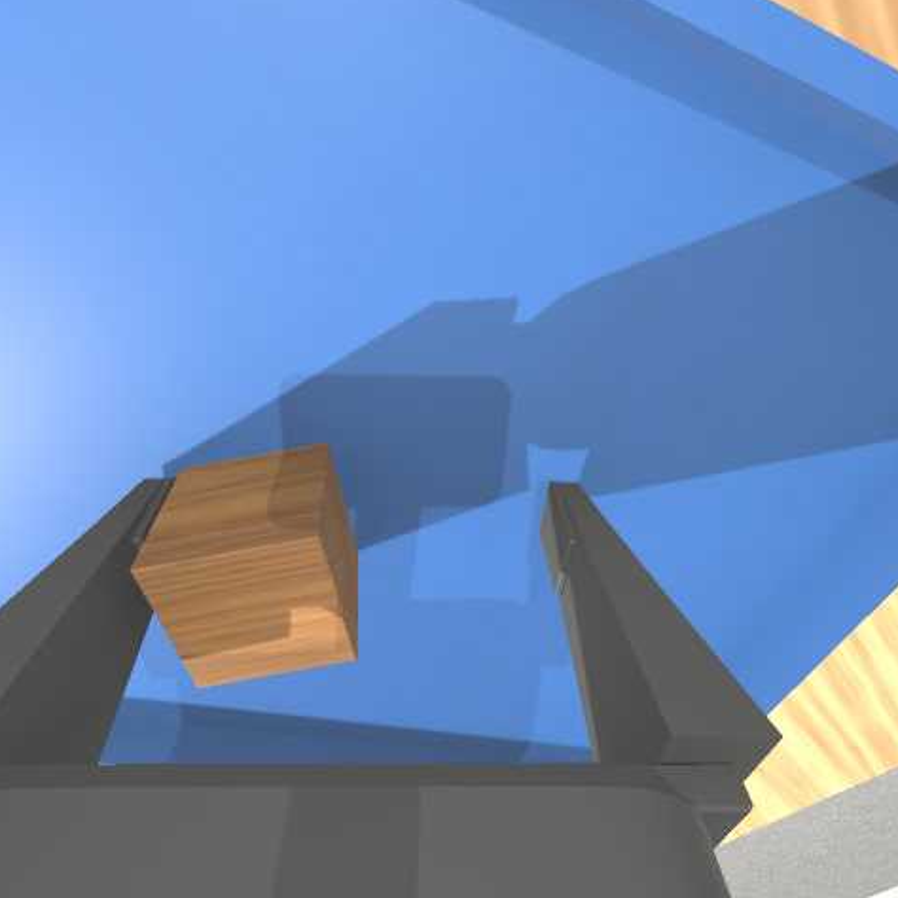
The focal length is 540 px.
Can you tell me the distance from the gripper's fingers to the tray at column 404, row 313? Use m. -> About 0.047 metres from the tray.
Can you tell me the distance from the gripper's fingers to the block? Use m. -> About 0.037 metres from the block.
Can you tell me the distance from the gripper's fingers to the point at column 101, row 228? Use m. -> About 0.078 metres from the point at column 101, row 228.
